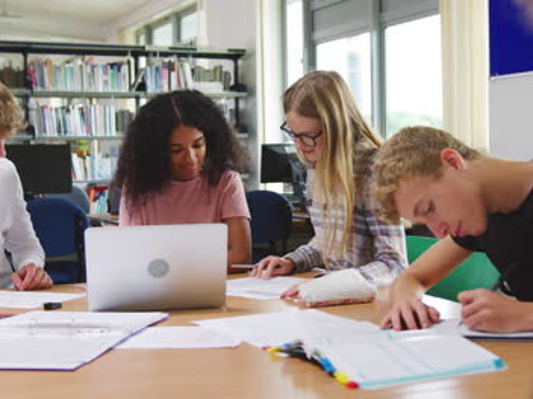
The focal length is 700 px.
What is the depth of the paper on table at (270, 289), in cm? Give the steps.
Endpoints: (226, 282), (305, 279)
Actual size: about 22.1 cm
Size in pixels = sqrt((305 - 226)^2 + (282 - 279)^2) = 79 px
Depth = focal length * actual size / size in pixels = 700 * 22.1 / 79 = 195.8 cm
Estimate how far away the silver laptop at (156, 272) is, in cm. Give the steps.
Endpoints: (85, 268), (227, 264)
Actual size: about 33.8 cm
Size in pixels = sqrt((227 - 85)^2 + (268 - 264)^2) = 142 px
Depth = focal length * actual size / size in pixels = 700 * 33.8 / 142 = 166.6 cm
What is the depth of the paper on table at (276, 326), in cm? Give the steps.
Endpoints: (195, 322), (378, 329)
Actual size: about 38.7 cm
Size in pixels = sqrt((378 - 195)^2 + (329 - 322)^2) = 183 px
Depth = focal length * actual size / size in pixels = 700 * 38.7 / 183 = 148.0 cm
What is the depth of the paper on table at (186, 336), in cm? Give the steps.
Endpoints: (124, 341), (241, 341)
Actual size: about 23.4 cm
Size in pixels = 241 - 124 = 117 px
Depth = focal length * actual size / size in pixels = 700 * 23.4 / 117 = 140.0 cm
